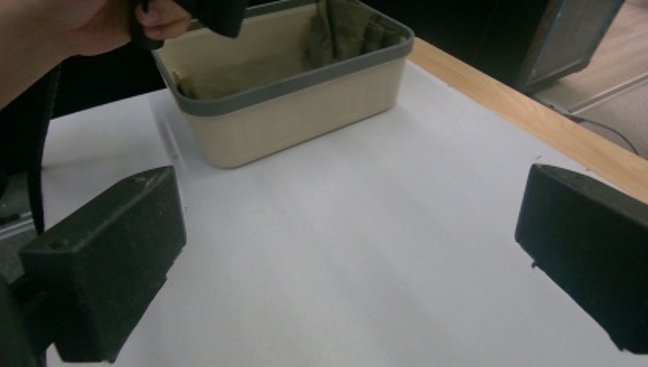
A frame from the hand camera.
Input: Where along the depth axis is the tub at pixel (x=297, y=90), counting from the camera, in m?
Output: About 0.330 m.
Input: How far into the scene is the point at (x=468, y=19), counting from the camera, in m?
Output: About 1.382 m.
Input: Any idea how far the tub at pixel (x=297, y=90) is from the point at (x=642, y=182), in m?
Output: About 0.388 m.
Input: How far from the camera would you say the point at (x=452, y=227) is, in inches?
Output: About 12.0 in.
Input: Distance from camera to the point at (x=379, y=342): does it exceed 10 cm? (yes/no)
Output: Yes.
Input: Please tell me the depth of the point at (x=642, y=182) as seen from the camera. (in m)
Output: About 0.367 m.
